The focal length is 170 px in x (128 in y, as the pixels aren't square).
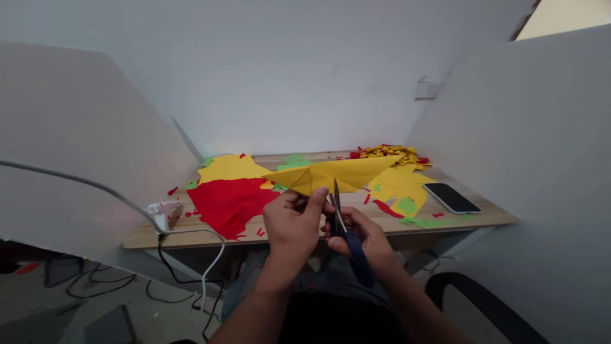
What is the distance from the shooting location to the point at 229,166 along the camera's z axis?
0.750 meters

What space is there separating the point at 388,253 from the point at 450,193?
481 millimetres

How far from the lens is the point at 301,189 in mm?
191

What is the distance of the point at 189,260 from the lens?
73.2cm

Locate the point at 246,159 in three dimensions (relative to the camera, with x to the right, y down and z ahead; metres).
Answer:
(-0.279, -0.078, 0.806)

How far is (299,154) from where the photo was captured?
0.846m

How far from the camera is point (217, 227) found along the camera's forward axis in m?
0.421

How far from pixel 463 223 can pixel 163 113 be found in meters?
1.147

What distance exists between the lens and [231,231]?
1.352ft

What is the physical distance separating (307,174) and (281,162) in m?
0.600

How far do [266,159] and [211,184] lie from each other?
0.281 meters

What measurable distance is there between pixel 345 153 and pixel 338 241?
2.360 ft

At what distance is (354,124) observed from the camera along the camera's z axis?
90.4 cm

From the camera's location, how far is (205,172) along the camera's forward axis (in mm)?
704

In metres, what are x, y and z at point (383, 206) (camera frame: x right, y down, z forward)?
(0.225, 0.135, 0.500)

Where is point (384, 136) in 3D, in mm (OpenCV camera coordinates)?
(395, -241, 900)

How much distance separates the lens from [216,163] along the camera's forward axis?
0.789 meters
